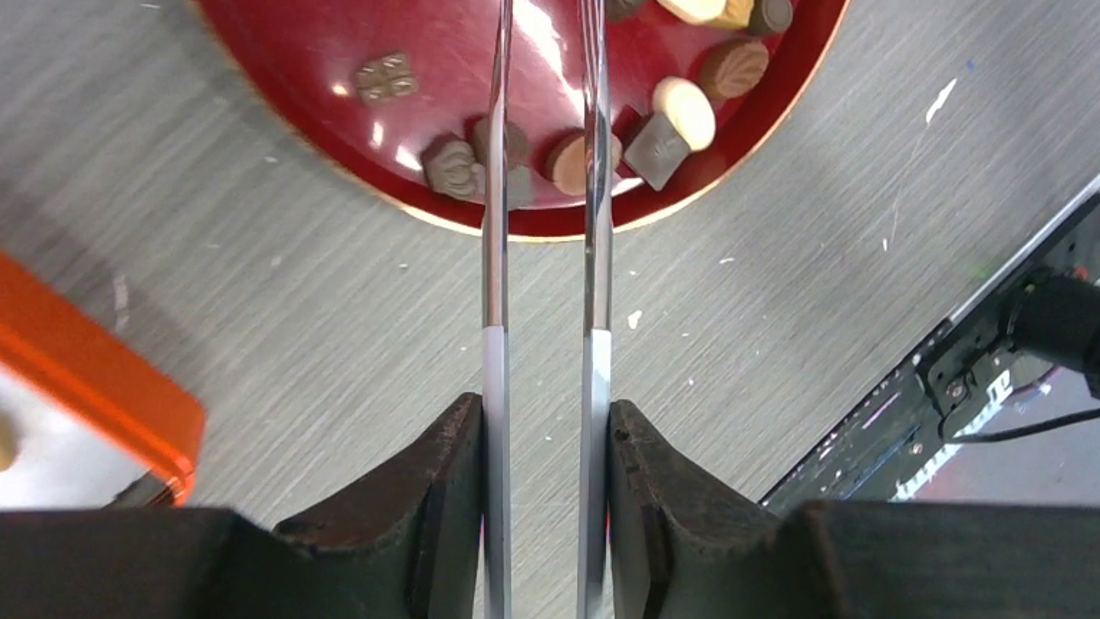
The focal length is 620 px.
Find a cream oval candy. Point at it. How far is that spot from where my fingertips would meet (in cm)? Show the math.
Where the fingertips would meet: pixel (540, 404), depth: about 14.9 cm
Cream oval candy: pixel (679, 99), depth: about 29.2 cm
Forward = object depth - fingertip depth = 29.2 - 14.9 = 14.3 cm
Right of the fingertips: about 6.3 cm
Down from the fingertips: about -12.7 cm
Distance = sqrt(forward^2 + right^2 + down^2) = sqrt(14.3^2 + 6.3^2 + (-12.7)^2) = 20.1 cm
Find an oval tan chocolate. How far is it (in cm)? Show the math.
Location: (740, 59)
Opposite edges: (707, 93), (759, 41)
Span in pixels = sqrt((759 - 707)^2 + (93 - 41)^2) = 74 px
Actual span: about 3.4 cm
Depth = focal length * actual span / span in pixels = 620 * 3.4 / 74 = 28.5 cm
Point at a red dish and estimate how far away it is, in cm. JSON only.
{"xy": [303, 30], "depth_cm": 23.7}
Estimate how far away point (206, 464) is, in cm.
28.7
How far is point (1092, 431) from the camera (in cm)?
59.9
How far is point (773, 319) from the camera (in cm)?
38.9
